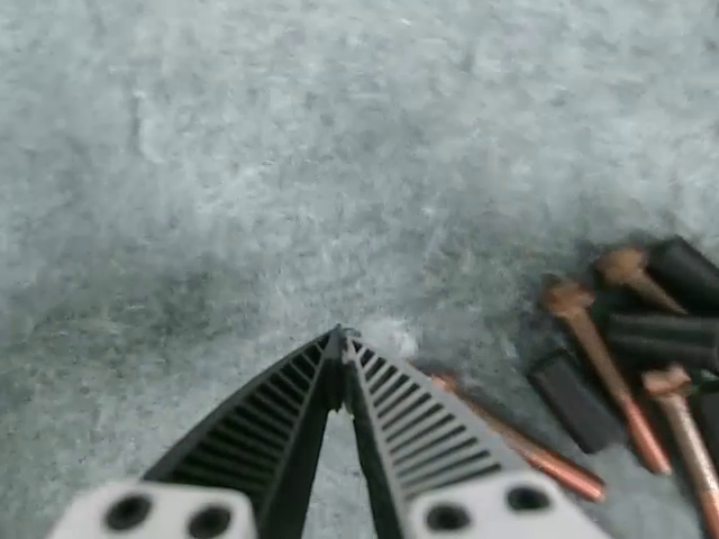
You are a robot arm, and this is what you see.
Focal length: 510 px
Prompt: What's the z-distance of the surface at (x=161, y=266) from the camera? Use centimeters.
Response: Approximately 21.6 centimeters

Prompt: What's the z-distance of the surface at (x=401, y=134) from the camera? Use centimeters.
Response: Approximately 21.9 centimeters

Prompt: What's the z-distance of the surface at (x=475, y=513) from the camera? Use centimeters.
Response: Approximately 7.1 centimeters

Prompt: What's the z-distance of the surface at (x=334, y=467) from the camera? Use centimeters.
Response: Approximately 19.5 centimeters

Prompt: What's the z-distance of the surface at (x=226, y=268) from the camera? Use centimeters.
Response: Approximately 21.4 centimeters

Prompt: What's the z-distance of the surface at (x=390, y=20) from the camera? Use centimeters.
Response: Approximately 23.1 centimeters

